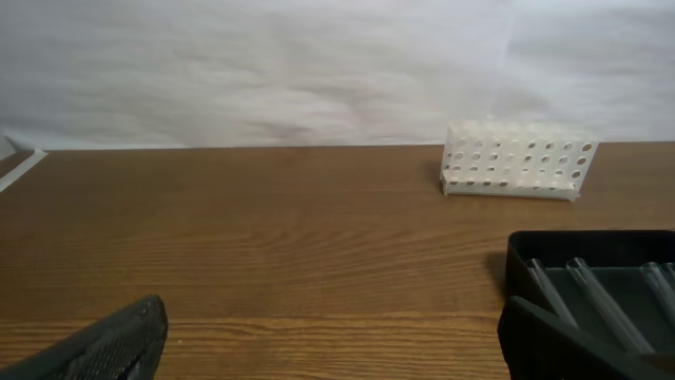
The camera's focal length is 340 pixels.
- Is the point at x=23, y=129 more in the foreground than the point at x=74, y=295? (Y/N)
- N
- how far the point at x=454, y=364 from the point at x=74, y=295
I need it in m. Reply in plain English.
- The distance of the point at x=454, y=364 from the point at x=74, y=295 is about 0.353 m.
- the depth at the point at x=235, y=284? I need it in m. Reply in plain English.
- The point at x=235, y=284 sits 0.339 m from the camera.
